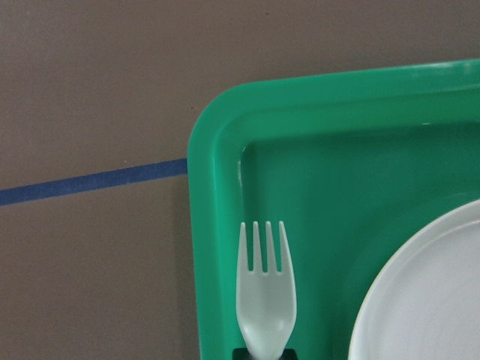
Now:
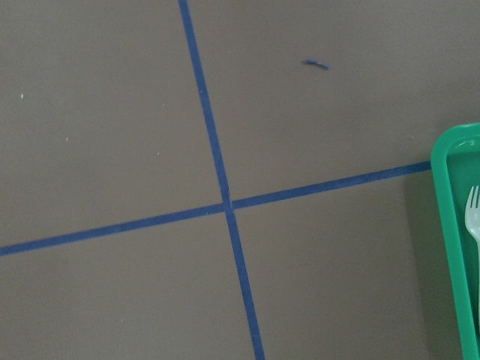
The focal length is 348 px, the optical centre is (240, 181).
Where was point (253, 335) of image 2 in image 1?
out of view
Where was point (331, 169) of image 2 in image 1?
[56, 160]
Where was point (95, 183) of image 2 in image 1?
out of view
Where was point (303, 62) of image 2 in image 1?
out of view
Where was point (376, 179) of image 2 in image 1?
[127, 182]
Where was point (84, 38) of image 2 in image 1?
out of view
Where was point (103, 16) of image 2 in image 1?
out of view
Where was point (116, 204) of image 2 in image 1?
out of view
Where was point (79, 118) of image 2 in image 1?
out of view
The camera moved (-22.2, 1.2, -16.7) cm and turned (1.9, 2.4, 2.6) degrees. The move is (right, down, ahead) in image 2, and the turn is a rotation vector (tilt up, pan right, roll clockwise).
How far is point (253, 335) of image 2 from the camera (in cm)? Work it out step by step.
In image 1: out of view, so can't triangulate
Depth by eye ≈ 37.1 cm
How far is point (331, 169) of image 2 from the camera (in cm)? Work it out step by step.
In image 1: (56, 160)
Lens distortion: small
Corrected for the turn = (56, 160) rotated by (-1.9, -2.4, -2.6) degrees = (37, 180)
Disparity in x = 37 - 331 = -294 px
Pixels from centre = 37 - 240 = -203 px
Depth = (focal length × move right - pixels from centre × move ahead) / disparity = (348 × (-22.2) - (-203) × (-16.7)) / (-294) = (-7725.6 - 3390.1) / (-294) = -11115.7 / (-294) = 37.8 cm
